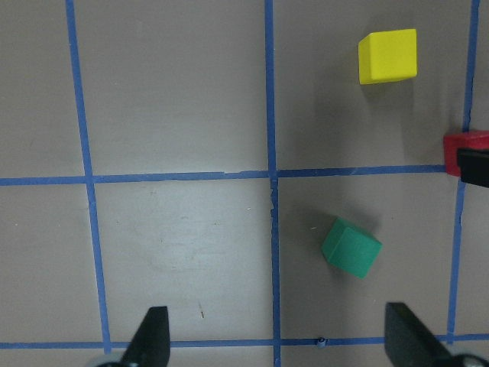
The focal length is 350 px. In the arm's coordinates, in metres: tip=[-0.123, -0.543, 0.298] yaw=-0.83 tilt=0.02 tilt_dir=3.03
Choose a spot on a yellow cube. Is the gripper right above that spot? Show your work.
Yellow cube: pixel (387, 57)
Going straight down, the gripper lands at: (261, 199)
Error right in the picture ≈ 0.139 m
Error up in the picture ≈ 0.162 m
Picture right, in the arm's axes = (cos(yaw), sin(yaw)) = (cos(-0.83), sin(-0.83)) = (0.675, -0.738)
Picture up, in the arm's axes = (-sin(yaw), cos(yaw)) = (0.738, 0.675)
Move = error right × picture right + error up × picture up = 0.139 × (0.675, -0.738) + 0.162 × (0.738, 0.675) = (0.213, 0.007) m
Target = tip + move = (-0.123, -0.543) + (0.213, 0.007) = (0.090, -0.536) m
Length of the move = √(0.213² + 0.007²) = 0.213 m
Lined up (within 0.02 m)? 0.213 ≥ 0.02, so no
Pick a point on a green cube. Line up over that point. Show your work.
Green cube: pixel (350, 248)
Going straight down, the gripper lands at: (261, 199)
Error right in the picture ≈ 0.104 m
Error up in the picture ≈ -0.054 m
Picture right, in the arm's axes = (cos(yaw), sin(yaw)) = (cos(-0.83), sin(-0.83)) = (0.675, -0.738)
Picture up, in the arm's axes = (-sin(yaw), cos(yaw)) = (0.738, 0.675)
Move = error right × picture right + error up × picture up = 0.104 × (0.675, -0.738) + (-0.054) × (0.738, 0.675) = (0.030, -0.113) m
Target = tip + move = (-0.123, -0.543) + (0.030, -0.113) = (-0.093, -0.656) m
Length of the move = √(0.030² + (-0.113)²) = 0.117 m
Already lined up (within 0.02 m)? 0.117 ≥ 0.02, so no
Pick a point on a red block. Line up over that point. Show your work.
Red block: pixel (474, 139)
Going straight down, the gripper lands at: (261, 199)
Error right in the picture ≈ 0.239 m
Error up in the picture ≈ 0.072 m
Picture right, in the arm's axes = (cos(yaw), sin(yaw)) = (cos(-0.83), sin(-0.83)) = (0.675, -0.738)
Picture up, in the arm's axes = (-sin(yaw), cos(yaw)) = (0.738, 0.675)
Move = error right × picture right + error up × picture up = 0.239 × (0.675, -0.738) + 0.072 × (0.738, 0.675) = (0.214, -0.128) m
Target = tip + move = (-0.123, -0.543) + (0.214, -0.128) = (0.091, -0.671) m
Length of the move = √(0.214² + (-0.128)²) = 0.249 m
Already lined up (within 0.02 m)? 0.249 ≥ 0.02, so no
